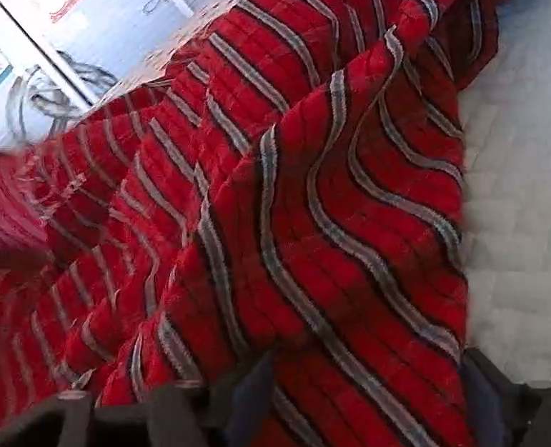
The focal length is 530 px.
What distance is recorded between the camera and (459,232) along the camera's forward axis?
16.2 centimetres

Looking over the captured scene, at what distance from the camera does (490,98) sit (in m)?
0.20

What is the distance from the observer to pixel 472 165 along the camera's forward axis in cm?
18.4

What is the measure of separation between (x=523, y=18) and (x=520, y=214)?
0.14 meters

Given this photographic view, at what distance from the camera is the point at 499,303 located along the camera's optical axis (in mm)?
136

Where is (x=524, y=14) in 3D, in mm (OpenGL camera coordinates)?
(123, 110, -237)

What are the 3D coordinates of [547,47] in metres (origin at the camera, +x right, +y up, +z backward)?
(0.116, 0.080, -0.203)

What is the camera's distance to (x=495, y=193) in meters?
0.17

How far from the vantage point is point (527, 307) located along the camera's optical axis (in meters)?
0.13

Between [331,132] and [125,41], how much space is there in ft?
7.62

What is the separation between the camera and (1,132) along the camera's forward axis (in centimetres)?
238.8

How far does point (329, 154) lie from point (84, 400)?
11.4 centimetres

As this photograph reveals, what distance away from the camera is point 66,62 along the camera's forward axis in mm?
2262

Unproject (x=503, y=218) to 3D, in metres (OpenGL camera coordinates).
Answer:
(0.071, 0.002, -0.156)

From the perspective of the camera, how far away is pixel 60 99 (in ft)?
7.71

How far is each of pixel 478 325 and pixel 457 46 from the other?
15.2 centimetres
